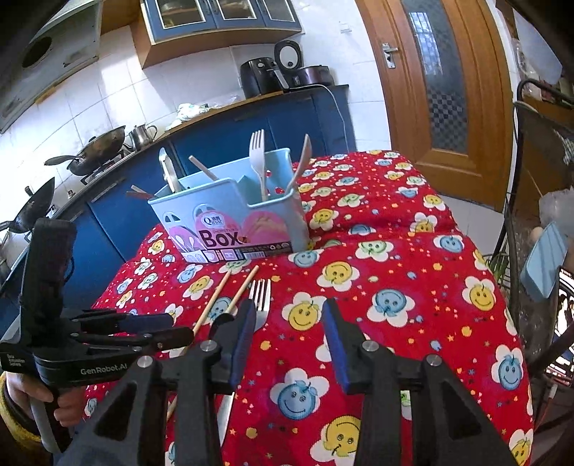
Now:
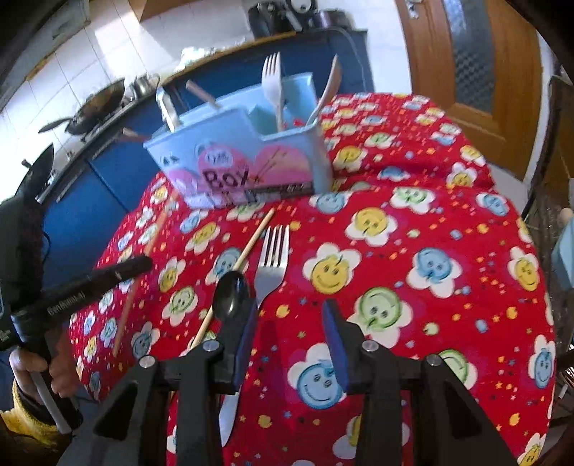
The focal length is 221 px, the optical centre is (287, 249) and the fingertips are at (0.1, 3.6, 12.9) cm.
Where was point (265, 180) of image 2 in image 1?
[251, 240]
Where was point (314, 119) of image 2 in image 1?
[290, 189]
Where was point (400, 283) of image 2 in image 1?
[361, 318]
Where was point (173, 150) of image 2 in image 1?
[174, 209]
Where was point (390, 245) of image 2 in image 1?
[353, 290]
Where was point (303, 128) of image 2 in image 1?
[282, 197]
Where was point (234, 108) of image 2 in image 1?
[226, 180]
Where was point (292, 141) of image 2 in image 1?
[273, 208]
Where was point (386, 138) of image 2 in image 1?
[356, 198]
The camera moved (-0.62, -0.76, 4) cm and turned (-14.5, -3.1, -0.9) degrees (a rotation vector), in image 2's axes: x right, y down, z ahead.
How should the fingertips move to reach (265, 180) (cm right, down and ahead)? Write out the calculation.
In image 1: (251, 240)
Lens distortion: small
Corrected for the turn = (251, 240) rotated by (14.5, 3.1, 0.9) degrees = (263, 182)
Disparity in x = 263 - 265 = -2 px, too small to triangulate
Depth ≈ 20.3 cm
Right of the camera ≈ -2.1 cm
Down from the camera ≈ -6.6 cm
From the fingertips = (right, down, depth) - fingertips = (-2.1, -6.6, 20.3) - (0.1, 3.6, 12.9) = (-2.2, -10.2, 7.4) cm
If I closed now, would that point be between the fingertips? no
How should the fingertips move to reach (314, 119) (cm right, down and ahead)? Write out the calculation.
In image 1: (290, 189)
Lens distortion: too large to triangulate
Depth ≈ 16.4 cm
Right of the camera ≈ 2.3 cm
Down from the camera ≈ -11.1 cm
From the fingertips = (right, down, depth) - fingertips = (2.3, -11.1, 16.4) - (0.1, 3.6, 12.9) = (2.2, -14.7, 3.5) cm
If I closed now, would that point be between the fingertips? no
